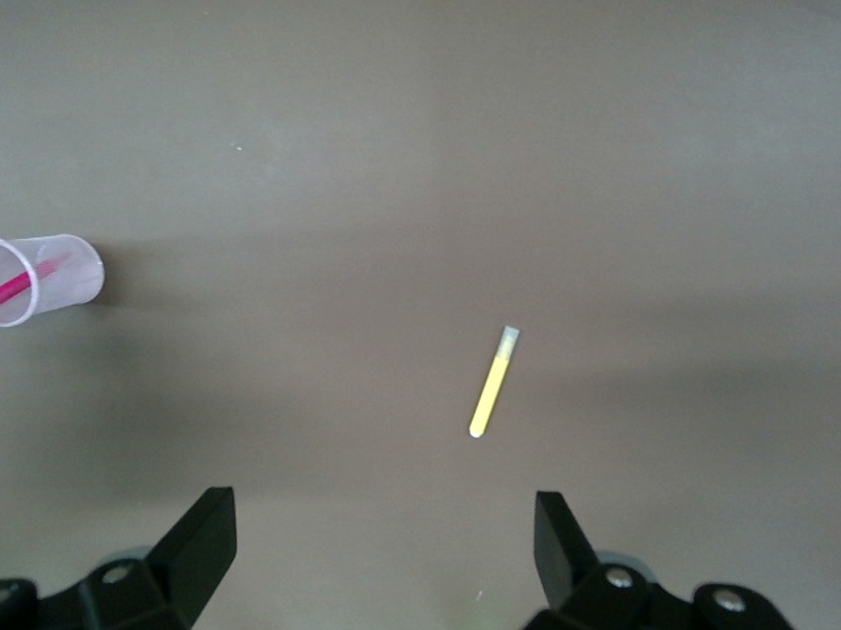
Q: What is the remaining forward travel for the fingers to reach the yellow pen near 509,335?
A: About 39.0 cm.
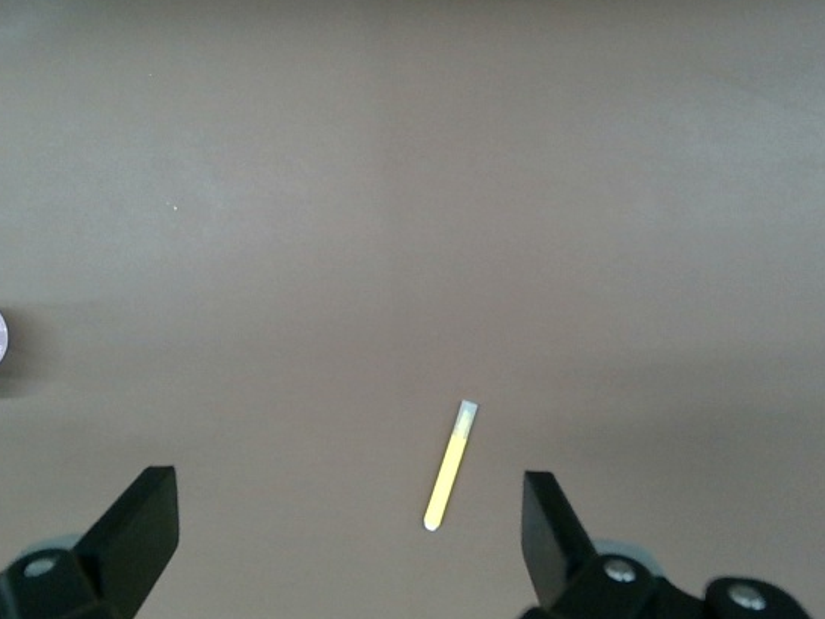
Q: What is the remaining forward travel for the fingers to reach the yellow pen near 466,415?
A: About 39.9 cm.
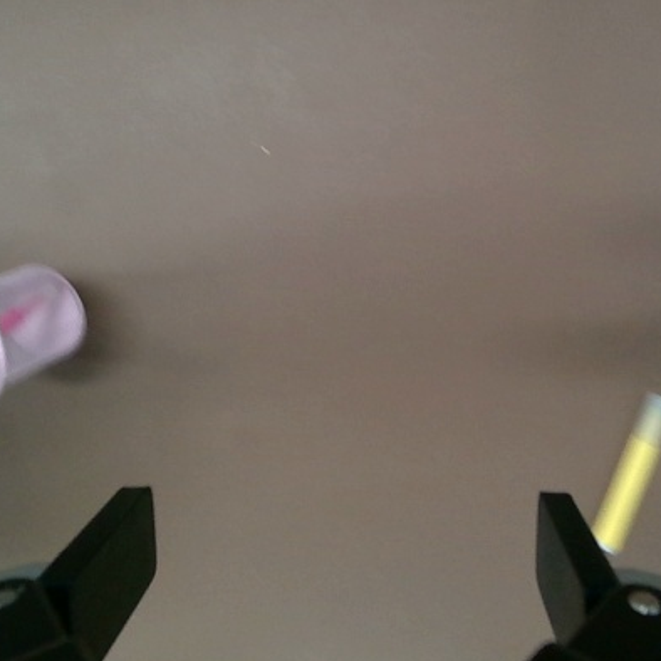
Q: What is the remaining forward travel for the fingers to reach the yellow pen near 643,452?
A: About 31.3 cm.
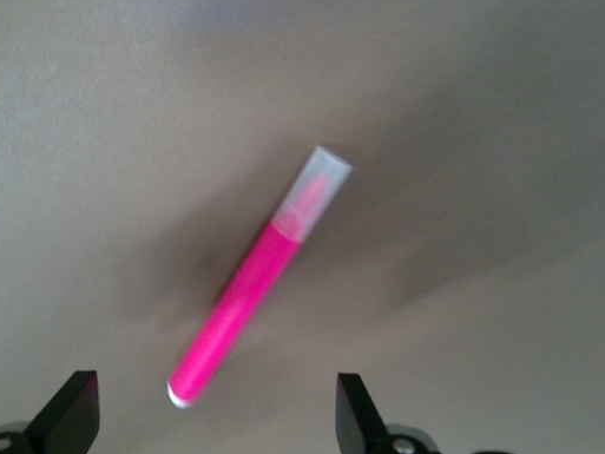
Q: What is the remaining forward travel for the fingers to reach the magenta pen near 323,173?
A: About 2.6 cm.
